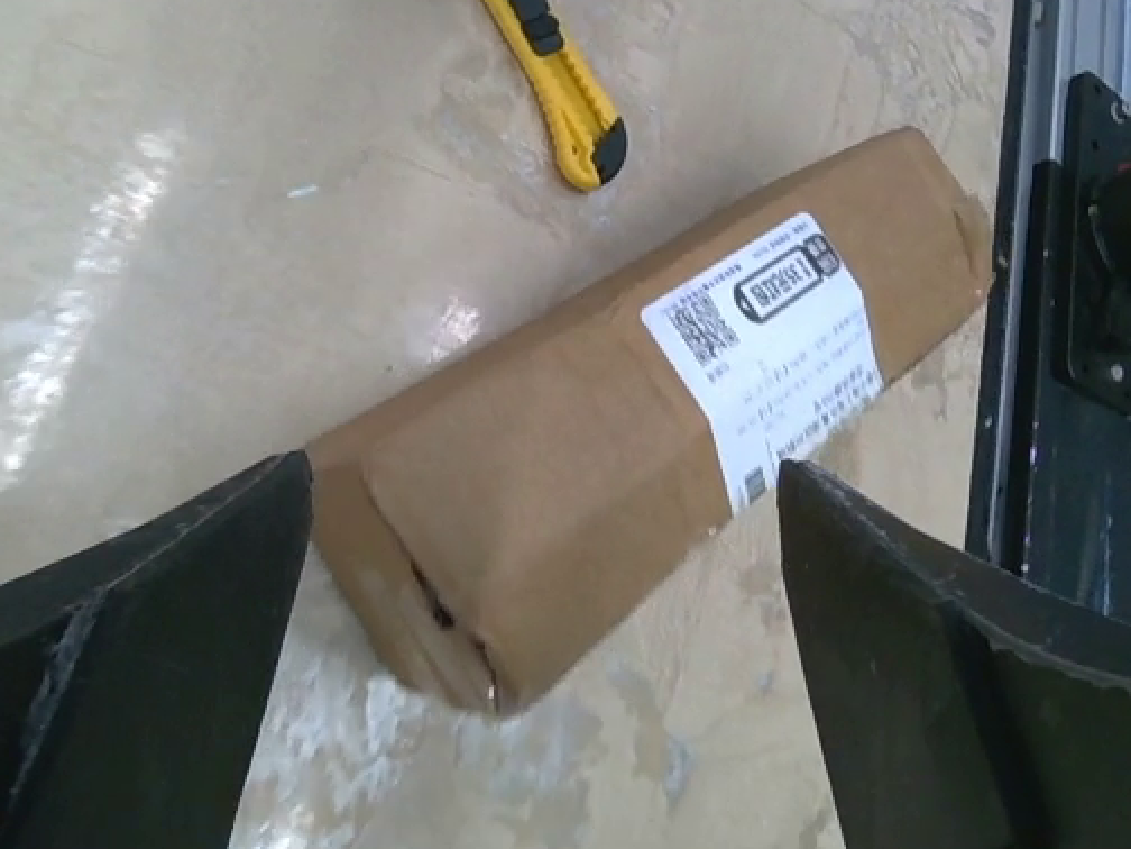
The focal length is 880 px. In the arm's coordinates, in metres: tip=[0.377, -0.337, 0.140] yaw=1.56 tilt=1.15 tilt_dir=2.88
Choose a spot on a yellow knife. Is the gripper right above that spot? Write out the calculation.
Yellow knife: at (586, 129)
Spot straight below the gripper: (437, 493)
Gap right in the image ≈ 0.078 m
Gap up in the image ≈ 0.138 m
Image right, in the arm's axes = (cos(yaw), sin(yaw)) = (cos(1.56), sin(1.56)) = (0.011, 1.000)
Image up, in the arm's axes = (-sin(yaw), cos(yaw)) = (-1.000, 0.011)
Move = gap right × image right + gap up × image up = 0.078 × (0.011, 1.000) + 0.138 × (-1.000, 0.011) = (-0.137, 0.080) m
Goal = tip + move = (0.377, -0.337) + (-0.137, 0.080) = (0.240, -0.257) m
Distance to move = √((-0.137)² + 0.080²) = 0.159 m
Lined up (within 0.02 m)? 0.159 ≥ 0.02, so no
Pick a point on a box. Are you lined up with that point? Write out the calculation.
Box: at (501, 510)
Spot straight below the gripper: (437, 493)
Gap right in the image ≈ 0.015 m
Gap up in the image ≈ -0.003 m
Image right, in the arm's axes = (cos(yaw), sin(yaw)) = (cos(1.56), sin(1.56)) = (0.011, 1.000)
Image up, in the arm's axes = (-sin(yaw), cos(yaw)) = (-1.000, 0.011)
Move = gap right × image right + gap up × image up = 0.015 × (0.011, 1.000) + (-0.003) × (-1.000, 0.011) = (0.003, 0.015) m
Goal = tip + move = (0.377, -0.337) + (0.003, 0.015) = (0.380, -0.322) m
Distance to move = √(0.003² + 0.015²) = 0.015 m
Lined up (within 0.02 m)? 0.015 < 0.02, so yes
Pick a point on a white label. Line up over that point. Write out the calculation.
White label: at (766, 335)
Spot straight below the gripper: (437, 493)
Gap right in the image ≈ 0.093 m
Gap up in the image ≈ 0.046 m
Image right, in the arm's axes = (cos(yaw), sin(yaw)) = (cos(1.56), sin(1.56)) = (0.011, 1.000)
Image up, in the arm's axes = (-sin(yaw), cos(yaw)) = (-1.000, 0.011)
Move = gap right × image right + gap up × image up = 0.093 × (0.011, 1.000) + 0.046 × (-1.000, 0.011) = (-0.045, 0.094) m
Goal = tip + move = (0.377, -0.337) + (-0.045, 0.094) = (0.332, -0.243) m
Distance to move = √((-0.045)² + 0.094²) = 0.104 m
Already lined up (within 0.02 m)? 0.104 ≥ 0.02, so no
